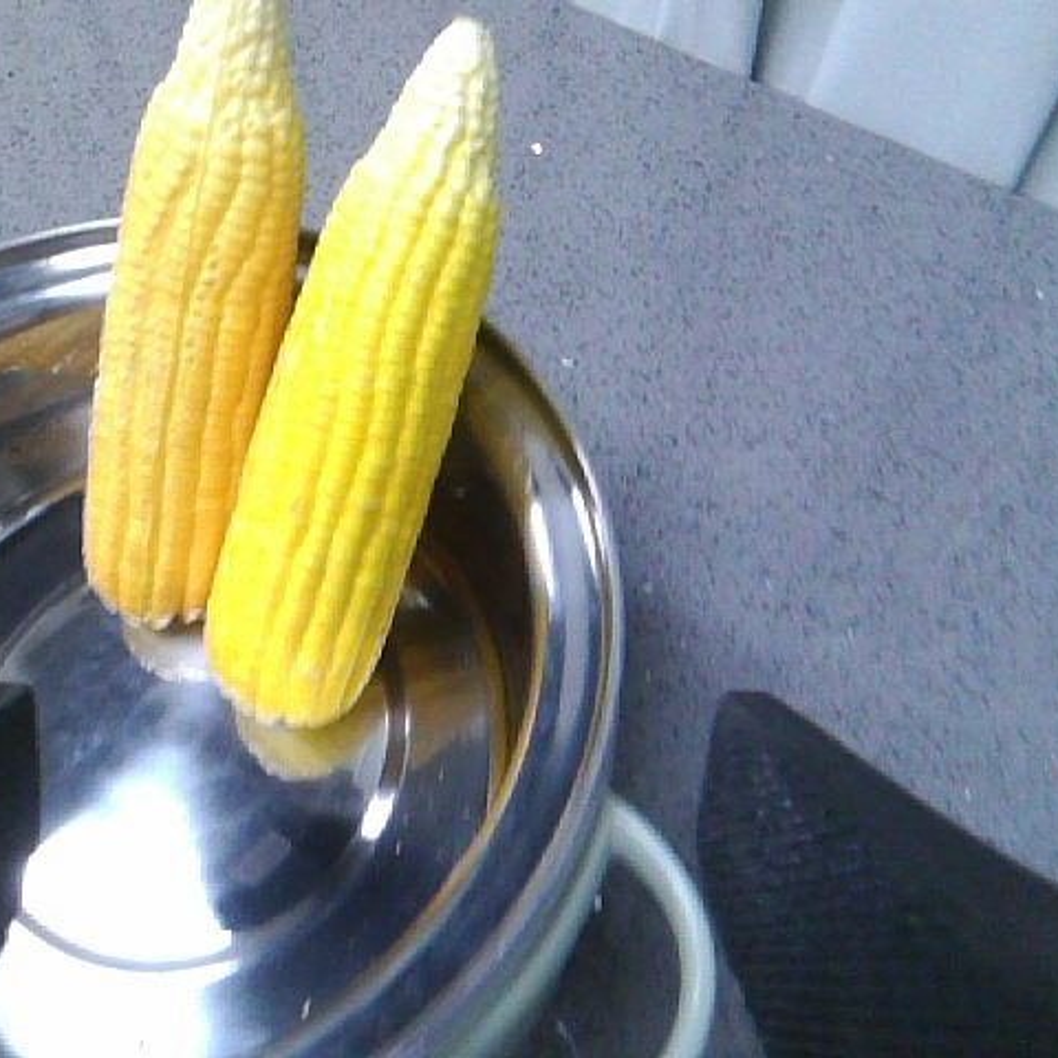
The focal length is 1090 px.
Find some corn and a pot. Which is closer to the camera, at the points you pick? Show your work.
Corn: pixel (378, 342), depth ≈ 24.9 cm
Pot: pixel (373, 882), depth ≈ 30.1 cm
Depths: 24.9 < 30.1
Closer to the camera: corn
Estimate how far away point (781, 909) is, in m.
0.10
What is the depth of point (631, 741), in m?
0.36
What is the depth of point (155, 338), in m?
0.27
